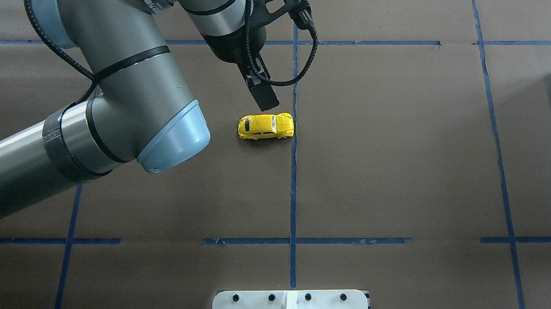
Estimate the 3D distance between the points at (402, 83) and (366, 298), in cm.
41.0
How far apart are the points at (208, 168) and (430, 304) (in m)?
0.464
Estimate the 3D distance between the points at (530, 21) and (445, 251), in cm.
53.3
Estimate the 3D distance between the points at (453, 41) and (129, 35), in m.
0.704
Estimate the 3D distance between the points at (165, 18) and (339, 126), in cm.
44.6
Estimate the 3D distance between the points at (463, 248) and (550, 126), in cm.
30.5
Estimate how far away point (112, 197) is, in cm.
78.2
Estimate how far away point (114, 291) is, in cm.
72.4
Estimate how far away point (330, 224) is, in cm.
76.6
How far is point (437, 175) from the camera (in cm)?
79.9
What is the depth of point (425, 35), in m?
0.905
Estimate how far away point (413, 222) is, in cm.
76.9
